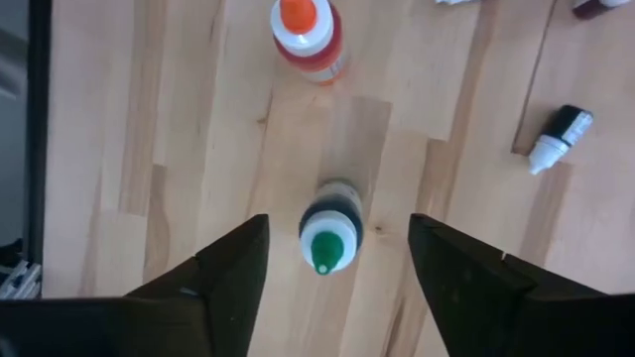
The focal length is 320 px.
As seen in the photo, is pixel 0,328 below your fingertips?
Yes.

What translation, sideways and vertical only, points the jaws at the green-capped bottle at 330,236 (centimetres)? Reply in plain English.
Needs 0.3 cm left and 2.2 cm down to point at the green-capped bottle at 330,236.

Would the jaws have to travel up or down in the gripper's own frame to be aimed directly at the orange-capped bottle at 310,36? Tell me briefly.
It's up.

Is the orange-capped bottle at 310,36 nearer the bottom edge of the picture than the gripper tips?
No.

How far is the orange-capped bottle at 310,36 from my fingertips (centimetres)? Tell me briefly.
Approximately 8.6 cm.

